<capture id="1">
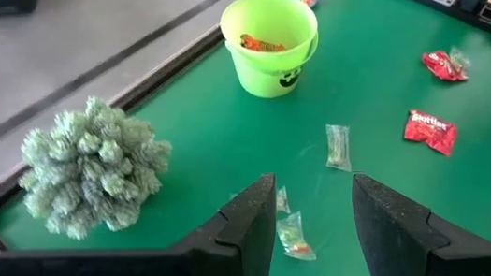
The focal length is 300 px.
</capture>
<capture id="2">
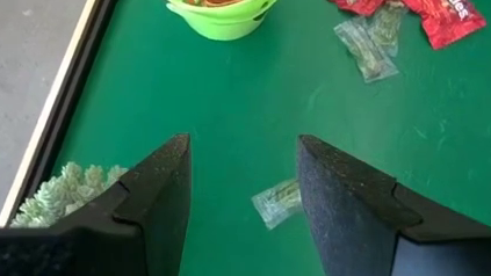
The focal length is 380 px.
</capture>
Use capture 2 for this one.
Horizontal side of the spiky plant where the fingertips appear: right
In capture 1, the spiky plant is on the left.
